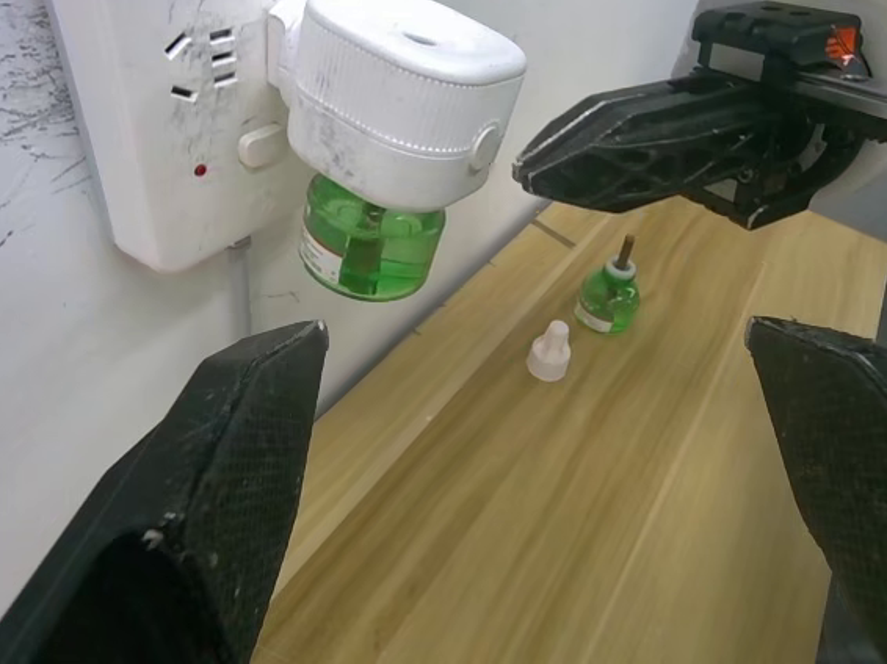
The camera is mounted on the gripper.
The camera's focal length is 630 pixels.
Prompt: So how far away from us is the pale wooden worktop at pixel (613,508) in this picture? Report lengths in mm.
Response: Approximately 354 millimeters.

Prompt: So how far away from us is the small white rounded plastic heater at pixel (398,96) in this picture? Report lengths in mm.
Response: Approximately 144 millimeters.

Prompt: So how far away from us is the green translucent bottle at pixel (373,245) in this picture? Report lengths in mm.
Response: Approximately 178 millimeters.

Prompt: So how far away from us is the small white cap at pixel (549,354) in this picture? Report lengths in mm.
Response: Approximately 406 millimeters.

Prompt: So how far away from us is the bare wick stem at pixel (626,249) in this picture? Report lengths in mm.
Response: Approximately 426 millimeters.

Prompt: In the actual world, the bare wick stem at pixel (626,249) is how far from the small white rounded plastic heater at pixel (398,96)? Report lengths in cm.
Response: That's roughly 30.5 centimeters.

